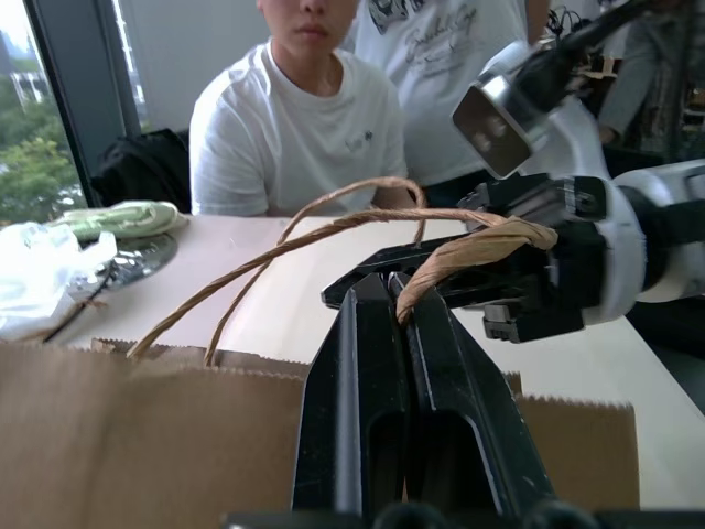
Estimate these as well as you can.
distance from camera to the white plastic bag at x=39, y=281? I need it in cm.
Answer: About 42.8 centimeters.
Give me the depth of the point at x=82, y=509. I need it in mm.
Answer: About 112 millimeters.
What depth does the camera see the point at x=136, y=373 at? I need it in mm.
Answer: About 122 millimeters.
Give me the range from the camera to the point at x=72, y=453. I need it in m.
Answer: About 0.115 meters.
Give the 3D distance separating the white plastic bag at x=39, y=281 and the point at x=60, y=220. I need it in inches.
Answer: About 7.0 inches.
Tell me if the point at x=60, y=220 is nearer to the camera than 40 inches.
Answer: Yes.
